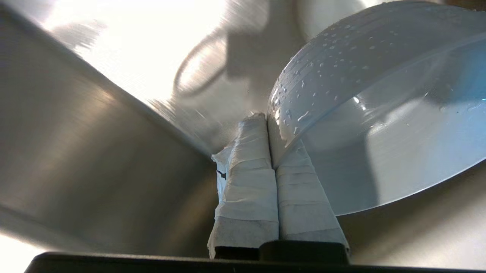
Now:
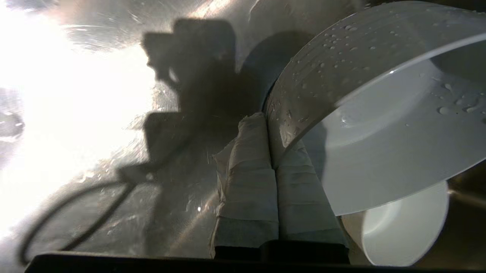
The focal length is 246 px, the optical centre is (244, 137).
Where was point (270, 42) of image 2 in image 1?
out of view
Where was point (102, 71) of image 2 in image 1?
out of view
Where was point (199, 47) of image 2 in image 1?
out of view
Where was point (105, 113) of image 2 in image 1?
out of view
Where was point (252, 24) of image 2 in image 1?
out of view
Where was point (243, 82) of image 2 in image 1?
out of view
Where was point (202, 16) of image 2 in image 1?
out of view
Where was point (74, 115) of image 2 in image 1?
out of view
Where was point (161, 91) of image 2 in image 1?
out of view
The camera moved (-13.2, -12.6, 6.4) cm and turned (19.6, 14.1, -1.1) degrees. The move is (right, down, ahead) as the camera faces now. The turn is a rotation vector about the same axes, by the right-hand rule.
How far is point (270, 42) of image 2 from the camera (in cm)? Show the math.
Match in image 1: out of view, so can't triangulate
Estimated depth: about 21.4 cm
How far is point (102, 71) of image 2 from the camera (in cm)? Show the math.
Match in image 1: out of view, so can't triangulate
Estimated depth: about 17.5 cm
